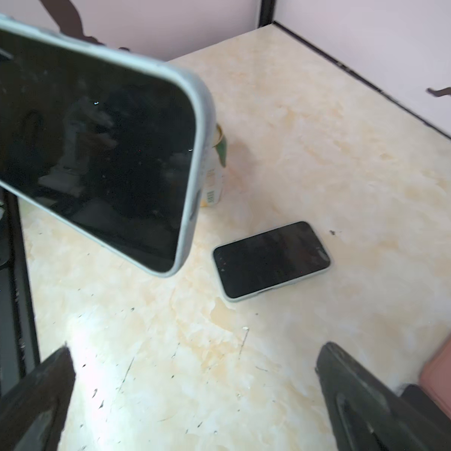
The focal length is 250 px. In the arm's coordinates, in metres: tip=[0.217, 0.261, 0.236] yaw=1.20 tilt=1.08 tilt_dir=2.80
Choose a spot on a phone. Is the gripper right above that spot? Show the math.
Phone: pixel (264, 262)
Spot straight below the gripper: (202, 387)
Offset right in the picture ≈ 0.086 m
Offset up in the picture ≈ 0.130 m
Picture right, in the arm's axes = (cos(yaw), sin(yaw)) = (cos(1.20), sin(1.20)) = (0.362, 0.932)
Picture up, in the arm's axes = (-sin(yaw), cos(yaw)) = (-0.932, 0.362)
Move = offset right × picture right + offset up × picture up = 0.086 × (0.362, 0.932) + 0.130 × (-0.932, 0.362) = (-0.090, 0.127) m
Goal = tip + move = (0.217, 0.261) + (-0.090, 0.127) = (0.127, 0.388) m
Length of the move = √((-0.090)² + 0.127²) = 0.156 m
Lined up (within 0.02 m)? 0.156 ≥ 0.02, so no
